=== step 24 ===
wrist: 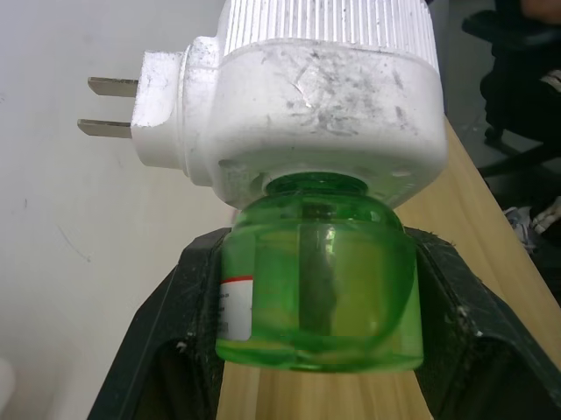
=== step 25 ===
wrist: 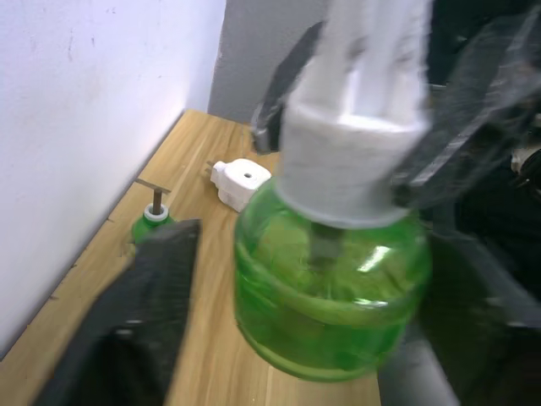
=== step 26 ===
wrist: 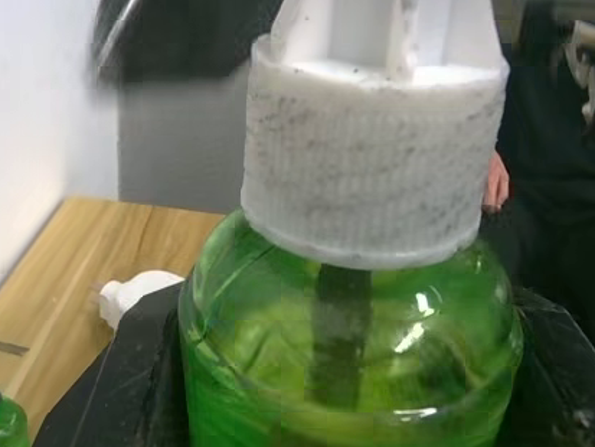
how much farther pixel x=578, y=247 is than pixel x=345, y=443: 82.6 cm
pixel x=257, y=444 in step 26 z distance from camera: 6.5 cm
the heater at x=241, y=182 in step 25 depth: 39.7 cm
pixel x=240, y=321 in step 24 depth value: 6.6 cm
